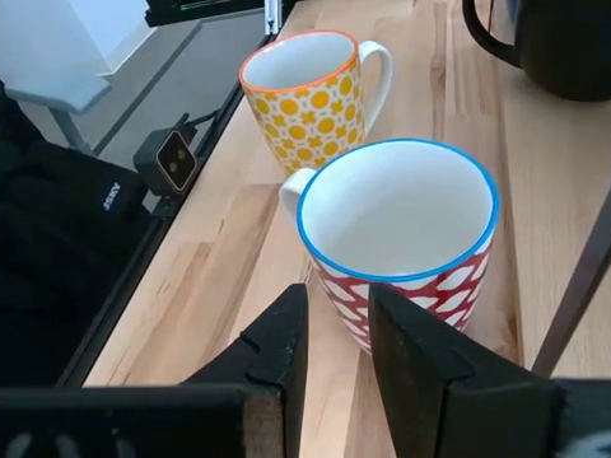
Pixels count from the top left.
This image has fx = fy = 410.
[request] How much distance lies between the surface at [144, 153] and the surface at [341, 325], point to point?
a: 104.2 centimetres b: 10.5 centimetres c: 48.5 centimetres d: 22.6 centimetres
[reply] d
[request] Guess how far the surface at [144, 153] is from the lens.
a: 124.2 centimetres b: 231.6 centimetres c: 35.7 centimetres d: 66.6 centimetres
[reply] c
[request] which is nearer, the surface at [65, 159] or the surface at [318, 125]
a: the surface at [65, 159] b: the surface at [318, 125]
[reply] b
